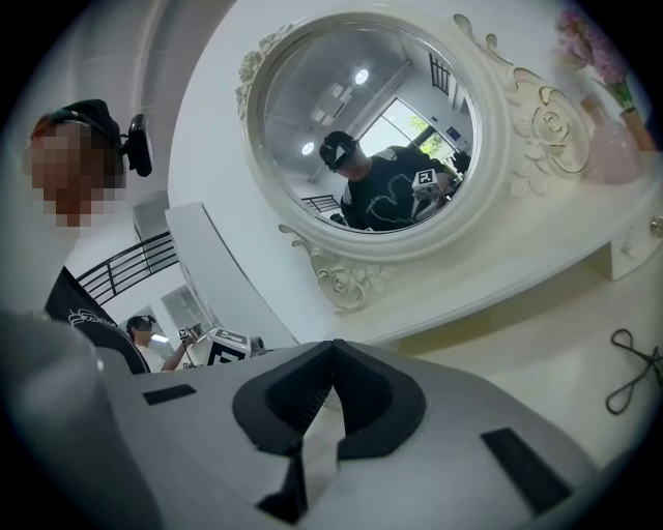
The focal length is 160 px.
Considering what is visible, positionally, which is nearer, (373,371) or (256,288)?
(373,371)

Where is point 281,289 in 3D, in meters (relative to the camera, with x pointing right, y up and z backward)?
(-0.226, -0.112, -0.670)

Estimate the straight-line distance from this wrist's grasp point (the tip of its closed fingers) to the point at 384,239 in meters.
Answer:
0.227

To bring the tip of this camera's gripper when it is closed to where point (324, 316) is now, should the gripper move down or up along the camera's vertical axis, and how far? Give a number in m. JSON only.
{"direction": "down", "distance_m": 0.143}

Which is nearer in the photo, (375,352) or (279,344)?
(375,352)

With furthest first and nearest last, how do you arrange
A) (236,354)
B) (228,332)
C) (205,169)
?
1. (205,169)
2. (228,332)
3. (236,354)

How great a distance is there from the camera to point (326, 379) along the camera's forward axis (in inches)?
3.65

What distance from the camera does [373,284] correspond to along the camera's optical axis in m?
0.348

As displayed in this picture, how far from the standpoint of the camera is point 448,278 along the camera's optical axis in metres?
0.237

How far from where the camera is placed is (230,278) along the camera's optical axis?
2.526 ft

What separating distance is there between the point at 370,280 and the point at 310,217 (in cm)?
20.7

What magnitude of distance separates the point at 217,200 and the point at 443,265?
3.305 feet

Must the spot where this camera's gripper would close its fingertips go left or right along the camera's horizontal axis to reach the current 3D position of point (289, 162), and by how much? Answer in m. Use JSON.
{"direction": "left", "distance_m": 0.110}

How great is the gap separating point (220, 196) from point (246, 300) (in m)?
0.568

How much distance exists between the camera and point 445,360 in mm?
196

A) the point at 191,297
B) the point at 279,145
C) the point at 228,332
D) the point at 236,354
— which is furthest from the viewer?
the point at 191,297

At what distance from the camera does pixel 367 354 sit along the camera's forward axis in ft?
0.277

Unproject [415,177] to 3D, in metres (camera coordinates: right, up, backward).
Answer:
(0.151, 0.157, -0.245)

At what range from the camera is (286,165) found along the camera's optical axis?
0.385 metres

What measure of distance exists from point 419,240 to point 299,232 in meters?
0.272

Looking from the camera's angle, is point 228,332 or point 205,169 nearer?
point 228,332

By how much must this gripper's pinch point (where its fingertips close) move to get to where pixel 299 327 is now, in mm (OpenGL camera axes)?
(-152, -259, -622)

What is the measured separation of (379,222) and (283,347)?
786 mm

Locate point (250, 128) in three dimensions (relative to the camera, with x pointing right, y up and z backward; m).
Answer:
(-0.237, 0.390, -0.338)

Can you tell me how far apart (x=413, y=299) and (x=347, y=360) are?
23.0cm

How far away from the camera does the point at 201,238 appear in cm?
75.9

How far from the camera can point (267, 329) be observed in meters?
0.764
